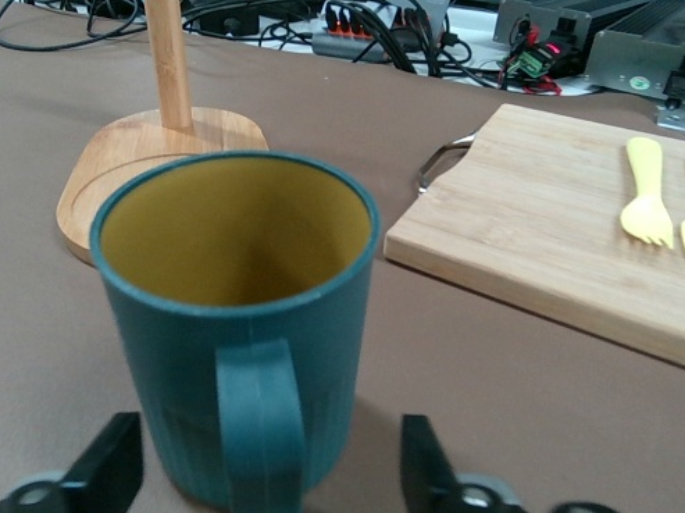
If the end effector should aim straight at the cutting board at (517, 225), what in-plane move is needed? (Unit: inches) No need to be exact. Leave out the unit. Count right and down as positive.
[+5, -2]
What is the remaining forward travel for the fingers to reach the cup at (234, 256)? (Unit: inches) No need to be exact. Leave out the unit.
2
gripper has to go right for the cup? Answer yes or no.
No.
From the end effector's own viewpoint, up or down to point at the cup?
up
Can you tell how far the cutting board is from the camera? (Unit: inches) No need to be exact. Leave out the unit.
12
